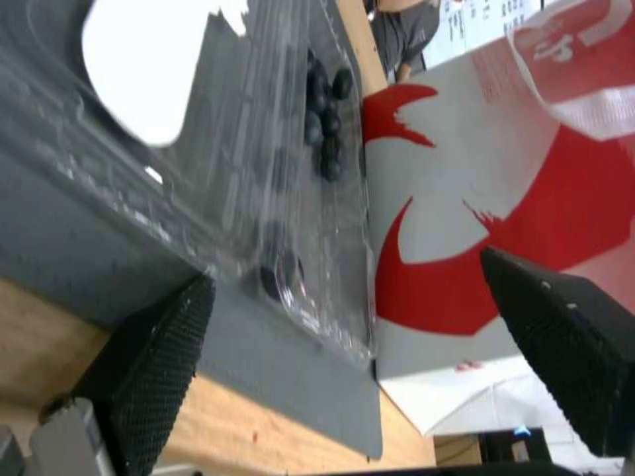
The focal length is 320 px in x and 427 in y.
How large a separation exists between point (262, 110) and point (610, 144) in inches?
9.80

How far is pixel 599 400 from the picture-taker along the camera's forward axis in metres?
0.07

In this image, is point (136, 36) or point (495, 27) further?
point (495, 27)

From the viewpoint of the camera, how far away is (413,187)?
1.032 ft

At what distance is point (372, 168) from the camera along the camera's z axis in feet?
1.20

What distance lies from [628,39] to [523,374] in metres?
0.21

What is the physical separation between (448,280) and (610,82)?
0.538ft

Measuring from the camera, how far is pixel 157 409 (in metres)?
0.08

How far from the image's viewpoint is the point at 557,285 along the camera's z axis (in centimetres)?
8.6

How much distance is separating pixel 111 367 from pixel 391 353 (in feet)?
0.76

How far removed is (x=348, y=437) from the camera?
201mm

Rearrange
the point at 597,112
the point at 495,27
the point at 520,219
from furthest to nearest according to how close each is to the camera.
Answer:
1. the point at 495,27
2. the point at 520,219
3. the point at 597,112

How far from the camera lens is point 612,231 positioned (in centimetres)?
21.6

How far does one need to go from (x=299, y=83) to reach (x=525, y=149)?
192 millimetres

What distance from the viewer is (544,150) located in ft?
0.83

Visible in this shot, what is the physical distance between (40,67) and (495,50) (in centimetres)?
37.6

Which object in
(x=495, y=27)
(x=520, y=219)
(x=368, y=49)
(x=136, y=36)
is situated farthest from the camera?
(x=495, y=27)

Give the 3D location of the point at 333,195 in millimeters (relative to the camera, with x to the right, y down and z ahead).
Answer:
(12, -26, 229)

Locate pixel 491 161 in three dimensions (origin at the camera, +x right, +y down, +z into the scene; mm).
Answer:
(151, -54, 276)

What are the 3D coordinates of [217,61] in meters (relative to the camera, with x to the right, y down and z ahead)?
(-0.043, -0.060, 0.138)

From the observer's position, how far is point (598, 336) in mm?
72

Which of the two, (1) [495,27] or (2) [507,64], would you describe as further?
(1) [495,27]

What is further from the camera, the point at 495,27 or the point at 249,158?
the point at 495,27
